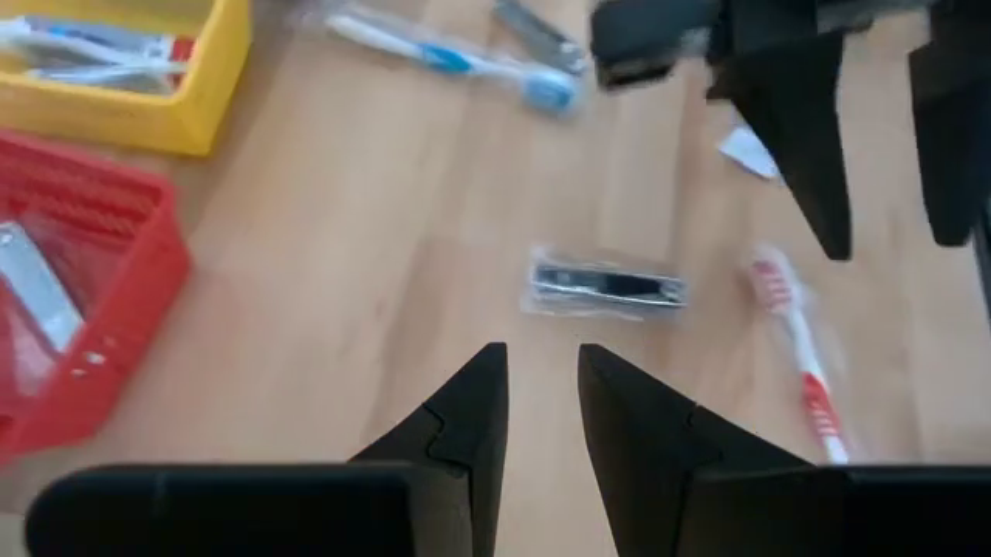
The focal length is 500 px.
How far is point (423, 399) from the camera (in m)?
0.234
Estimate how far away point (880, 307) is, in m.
0.290
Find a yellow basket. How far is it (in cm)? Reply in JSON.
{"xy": [171, 123], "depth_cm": 22.8}
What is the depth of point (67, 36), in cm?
25.3
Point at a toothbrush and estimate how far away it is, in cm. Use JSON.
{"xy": [771, 273], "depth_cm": 28.3}
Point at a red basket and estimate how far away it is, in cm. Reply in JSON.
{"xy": [90, 208], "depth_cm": 21.8}
